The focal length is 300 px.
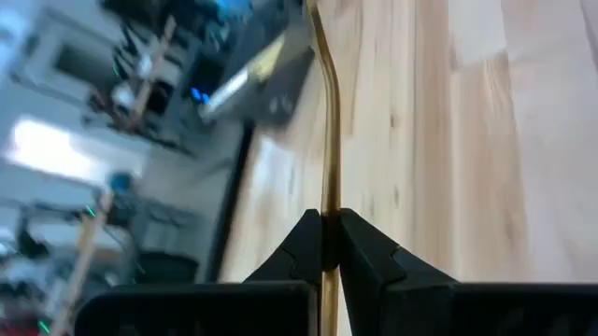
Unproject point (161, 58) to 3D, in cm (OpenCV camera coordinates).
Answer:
(-156.6, -124.6, 334.8)

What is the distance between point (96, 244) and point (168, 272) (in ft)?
2.58

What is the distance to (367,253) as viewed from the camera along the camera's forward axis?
0.233ft

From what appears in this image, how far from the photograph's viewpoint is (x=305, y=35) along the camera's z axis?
45.3 centimetres

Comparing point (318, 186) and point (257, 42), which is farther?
point (257, 42)

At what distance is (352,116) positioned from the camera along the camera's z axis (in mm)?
347

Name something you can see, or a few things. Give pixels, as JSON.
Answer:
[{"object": "fork", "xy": [328, 140]}]

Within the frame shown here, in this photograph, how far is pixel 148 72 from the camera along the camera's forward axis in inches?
126.05

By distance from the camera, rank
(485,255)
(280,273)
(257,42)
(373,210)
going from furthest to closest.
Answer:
(257,42), (373,210), (485,255), (280,273)

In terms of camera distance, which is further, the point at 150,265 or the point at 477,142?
the point at 150,265

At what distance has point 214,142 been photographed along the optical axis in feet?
11.36

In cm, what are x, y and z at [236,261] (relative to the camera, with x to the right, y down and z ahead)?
(-9.5, 13.2, 44.1)

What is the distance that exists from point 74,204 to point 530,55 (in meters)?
4.35

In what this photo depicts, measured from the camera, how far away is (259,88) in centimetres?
42.7

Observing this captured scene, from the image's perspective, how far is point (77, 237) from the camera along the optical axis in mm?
2971

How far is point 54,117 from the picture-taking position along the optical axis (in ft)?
11.18

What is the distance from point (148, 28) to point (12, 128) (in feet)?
6.01

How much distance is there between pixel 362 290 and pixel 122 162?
4.45 meters
